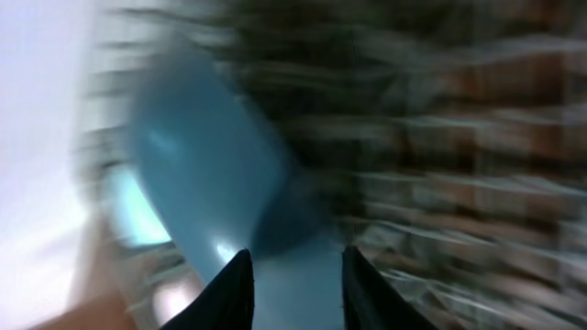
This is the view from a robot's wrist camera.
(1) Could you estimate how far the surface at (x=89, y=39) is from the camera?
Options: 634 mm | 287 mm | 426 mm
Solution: 426 mm
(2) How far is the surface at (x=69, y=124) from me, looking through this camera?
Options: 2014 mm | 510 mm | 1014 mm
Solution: 510 mm
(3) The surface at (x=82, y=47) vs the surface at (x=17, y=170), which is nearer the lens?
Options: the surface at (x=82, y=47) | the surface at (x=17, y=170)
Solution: the surface at (x=82, y=47)
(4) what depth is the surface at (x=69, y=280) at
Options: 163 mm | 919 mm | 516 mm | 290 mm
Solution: 919 mm
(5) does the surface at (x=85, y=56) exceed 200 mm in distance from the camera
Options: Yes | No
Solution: Yes
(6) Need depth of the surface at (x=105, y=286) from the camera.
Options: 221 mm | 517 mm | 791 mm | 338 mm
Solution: 791 mm
